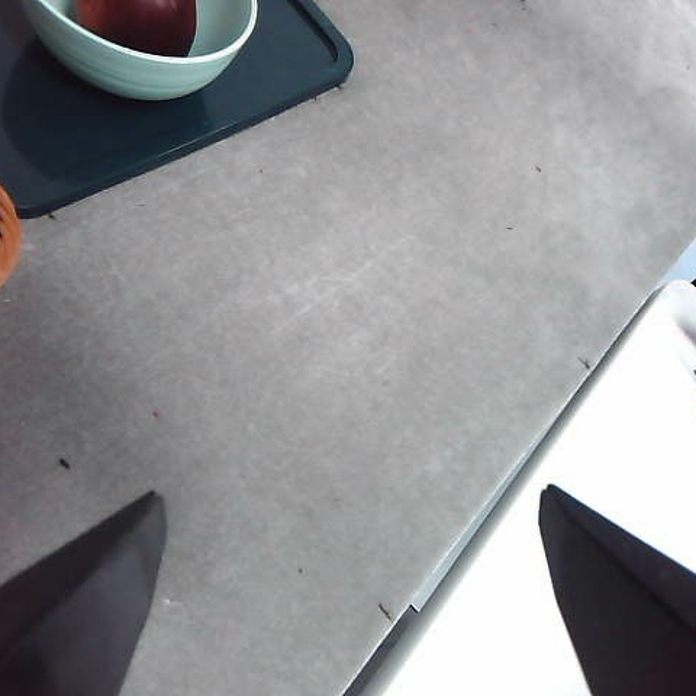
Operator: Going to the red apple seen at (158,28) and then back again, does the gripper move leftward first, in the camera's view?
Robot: yes
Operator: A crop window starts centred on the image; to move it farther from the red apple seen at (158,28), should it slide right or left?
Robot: right
